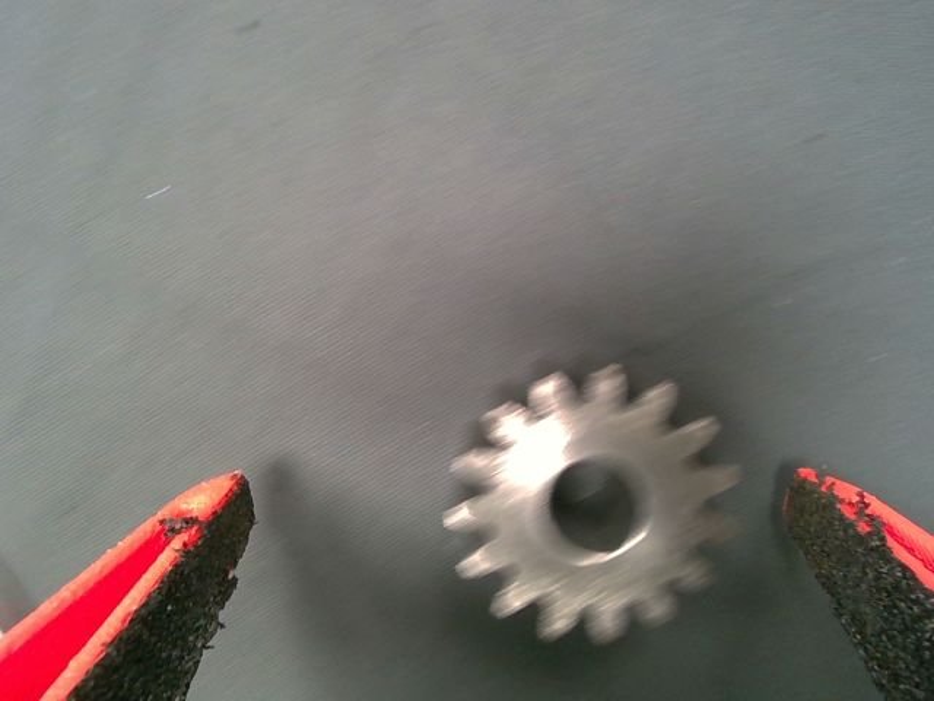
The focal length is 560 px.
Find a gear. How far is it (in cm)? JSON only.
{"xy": [565, 430], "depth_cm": 8.6}
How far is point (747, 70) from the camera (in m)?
0.100
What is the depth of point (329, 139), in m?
0.104
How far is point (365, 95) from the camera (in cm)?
10.3
